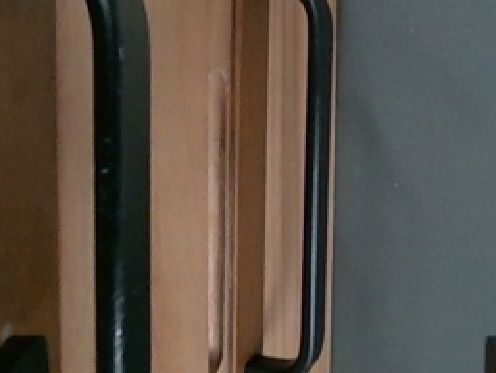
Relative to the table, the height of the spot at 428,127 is 0.0 centimetres.
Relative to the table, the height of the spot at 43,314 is 27.8 centimetres.
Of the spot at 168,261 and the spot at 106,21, the spot at 106,21 is higher.
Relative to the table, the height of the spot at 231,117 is 16.1 centimetres.
